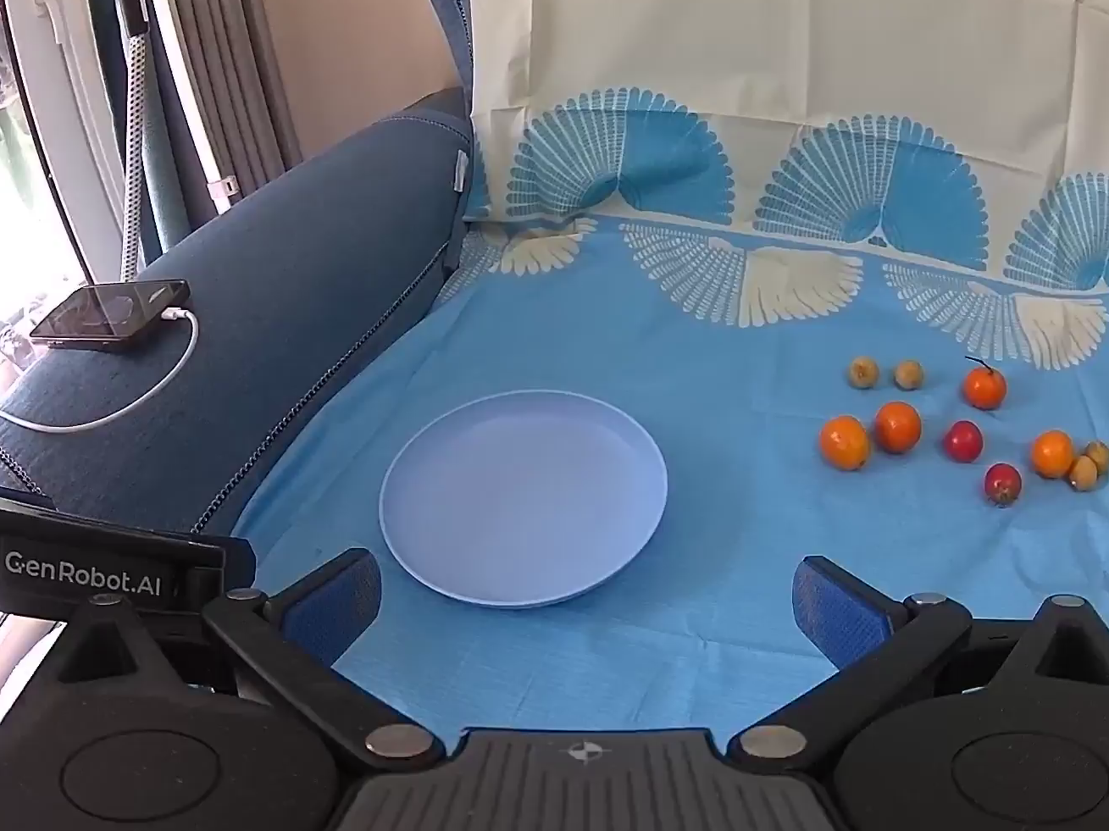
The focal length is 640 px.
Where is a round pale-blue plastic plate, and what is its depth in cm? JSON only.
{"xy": [521, 500], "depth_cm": 43.0}
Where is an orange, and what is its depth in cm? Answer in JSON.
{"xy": [841, 439], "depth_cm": 42.7}
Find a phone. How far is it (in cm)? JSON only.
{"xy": [102, 316], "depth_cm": 36.8}
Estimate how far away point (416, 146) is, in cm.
66.2
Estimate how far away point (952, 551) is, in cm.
36.6
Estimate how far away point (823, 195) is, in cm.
62.6
